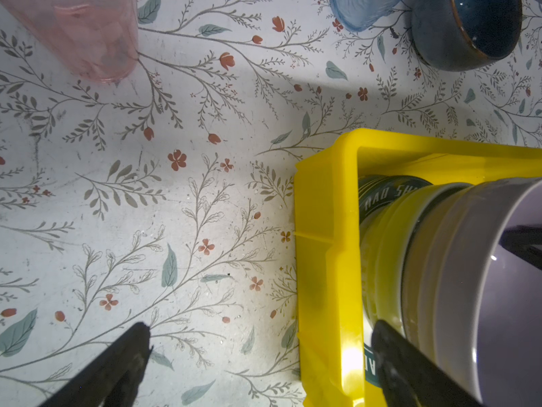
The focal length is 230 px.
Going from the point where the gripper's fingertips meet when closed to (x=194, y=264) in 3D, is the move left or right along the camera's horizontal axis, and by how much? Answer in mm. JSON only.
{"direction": "left", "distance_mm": 65}

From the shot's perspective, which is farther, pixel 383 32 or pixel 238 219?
pixel 383 32

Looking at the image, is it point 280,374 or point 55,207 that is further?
point 280,374

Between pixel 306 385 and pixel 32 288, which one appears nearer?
pixel 32 288

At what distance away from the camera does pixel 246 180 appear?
0.229m

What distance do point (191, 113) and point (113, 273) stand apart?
0.146 meters

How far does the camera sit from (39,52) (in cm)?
16.5

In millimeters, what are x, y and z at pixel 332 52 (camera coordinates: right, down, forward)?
(71, -167, 274)

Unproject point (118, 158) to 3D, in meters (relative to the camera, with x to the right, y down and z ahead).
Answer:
(-0.128, -0.035, 0.185)

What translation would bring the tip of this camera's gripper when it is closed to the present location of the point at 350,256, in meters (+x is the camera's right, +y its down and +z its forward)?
(0.059, -0.018, 0.061)

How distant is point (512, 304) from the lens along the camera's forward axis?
0.200m

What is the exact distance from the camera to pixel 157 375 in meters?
0.193

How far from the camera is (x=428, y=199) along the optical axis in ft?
0.591

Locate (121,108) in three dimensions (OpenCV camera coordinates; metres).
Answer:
(-0.127, -0.075, 0.187)

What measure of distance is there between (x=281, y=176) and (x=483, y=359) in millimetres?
215

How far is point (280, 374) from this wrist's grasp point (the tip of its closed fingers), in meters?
0.186

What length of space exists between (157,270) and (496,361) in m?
0.278

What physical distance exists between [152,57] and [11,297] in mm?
207

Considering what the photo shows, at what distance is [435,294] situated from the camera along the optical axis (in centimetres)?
14.0

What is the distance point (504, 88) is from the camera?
0.415 meters

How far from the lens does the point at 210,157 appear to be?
21.5cm

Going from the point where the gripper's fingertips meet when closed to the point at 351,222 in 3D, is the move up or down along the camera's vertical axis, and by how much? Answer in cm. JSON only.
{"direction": "up", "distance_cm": 3.9}

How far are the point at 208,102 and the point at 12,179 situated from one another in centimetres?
16.1

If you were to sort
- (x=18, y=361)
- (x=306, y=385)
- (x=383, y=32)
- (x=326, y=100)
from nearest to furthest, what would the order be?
(x=18, y=361) → (x=306, y=385) → (x=326, y=100) → (x=383, y=32)

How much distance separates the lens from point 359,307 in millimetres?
157

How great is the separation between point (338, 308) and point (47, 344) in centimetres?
21.7

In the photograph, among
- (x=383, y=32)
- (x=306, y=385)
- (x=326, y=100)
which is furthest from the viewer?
(x=383, y=32)
